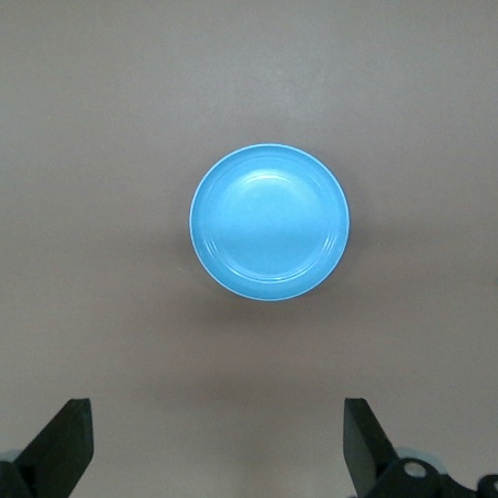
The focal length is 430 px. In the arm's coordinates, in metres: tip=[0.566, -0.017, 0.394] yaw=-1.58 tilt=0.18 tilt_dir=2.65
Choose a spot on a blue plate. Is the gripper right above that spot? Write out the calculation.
Blue plate: at (268, 214)
Spot straight below the gripper: (263, 219)
Error right in the picture: about 0.006 m
Error up in the picture: about 0.005 m
Picture right, in the arm's axes = (cos(yaw), sin(yaw)) = (cos(-1.58), sin(-1.58)) = (-0.009, -1.000)
Picture up, in the arm's axes = (-sin(yaw), cos(yaw)) = (1.000, -0.009)
Move = error right * picture right + error up * picture up = 0.006 * (-0.009, -1.000) + 0.005 * (1.000, -0.009) = (0.005, -0.006) m
New position = tip + move = (0.566, -0.017) + (0.005, -0.006) = (0.571, -0.023) m
Length of the move = sqrt(0.005^2 + (-0.006)^2) = 0.008 m
Lined up (within 0.02 m)? 0.008 < 0.02, so yes
